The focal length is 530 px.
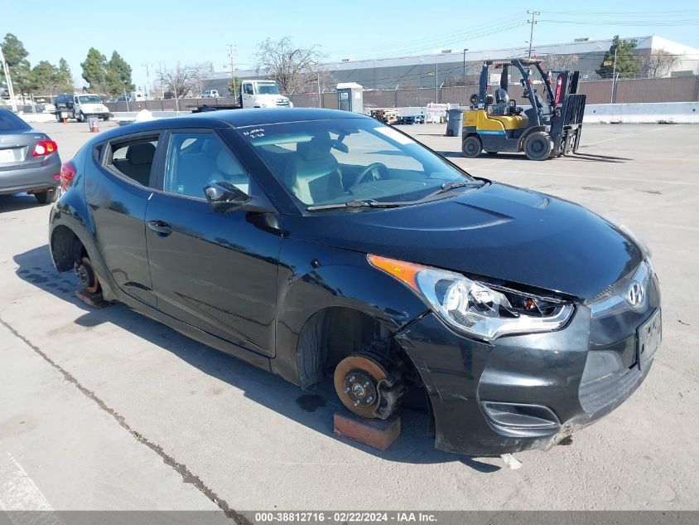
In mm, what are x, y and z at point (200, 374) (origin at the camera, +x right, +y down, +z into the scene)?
(-1003, 754, 3596)

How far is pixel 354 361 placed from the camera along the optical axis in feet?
8.74

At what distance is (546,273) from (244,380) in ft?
6.81

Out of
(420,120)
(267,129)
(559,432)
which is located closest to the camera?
(559,432)

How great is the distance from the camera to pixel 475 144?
49.9ft

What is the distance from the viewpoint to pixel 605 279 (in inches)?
94.8

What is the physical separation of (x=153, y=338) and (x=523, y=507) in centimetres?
299

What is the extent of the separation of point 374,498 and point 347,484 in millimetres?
159

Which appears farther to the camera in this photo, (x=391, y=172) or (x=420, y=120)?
(x=420, y=120)

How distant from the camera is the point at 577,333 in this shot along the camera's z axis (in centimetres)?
222

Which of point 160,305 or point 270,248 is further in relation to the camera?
point 160,305

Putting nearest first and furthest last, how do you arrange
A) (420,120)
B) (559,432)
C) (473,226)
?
(559,432) < (473,226) < (420,120)

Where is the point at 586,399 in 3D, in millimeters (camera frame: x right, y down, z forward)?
(1014, 584, 2279)

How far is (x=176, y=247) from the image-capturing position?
3409 mm

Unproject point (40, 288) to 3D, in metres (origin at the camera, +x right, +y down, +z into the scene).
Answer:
(-3.15, 0.26, 5.44)

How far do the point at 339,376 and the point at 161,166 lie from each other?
196 cm

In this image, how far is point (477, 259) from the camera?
2371 mm

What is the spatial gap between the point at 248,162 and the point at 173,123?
960 millimetres

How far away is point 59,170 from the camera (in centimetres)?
893

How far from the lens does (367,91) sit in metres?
46.4

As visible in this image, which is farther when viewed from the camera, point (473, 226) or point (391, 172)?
point (391, 172)

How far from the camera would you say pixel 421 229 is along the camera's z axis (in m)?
2.63

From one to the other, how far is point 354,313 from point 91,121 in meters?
31.8
